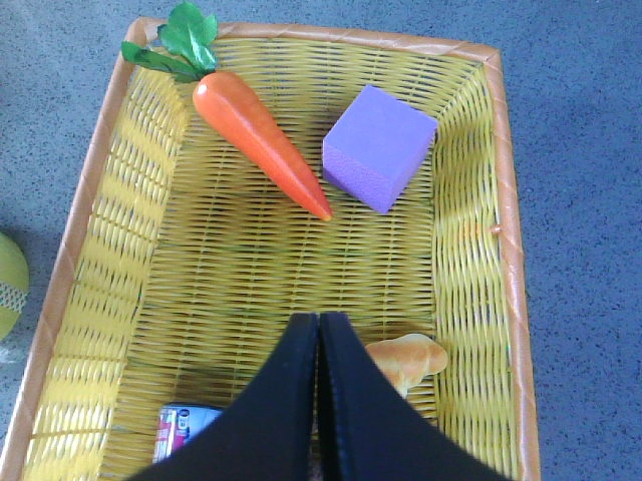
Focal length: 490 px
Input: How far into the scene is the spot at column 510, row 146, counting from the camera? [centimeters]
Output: Approximately 35.0 cm.
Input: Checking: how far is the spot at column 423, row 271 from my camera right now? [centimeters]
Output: Approximately 37.9 cm.
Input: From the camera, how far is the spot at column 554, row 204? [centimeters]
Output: Approximately 41.1 cm.
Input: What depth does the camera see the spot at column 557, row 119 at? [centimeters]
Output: Approximately 44.1 cm.
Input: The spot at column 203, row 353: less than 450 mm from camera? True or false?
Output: True.
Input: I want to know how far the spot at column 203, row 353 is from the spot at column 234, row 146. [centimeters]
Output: Approximately 16.7 cm.
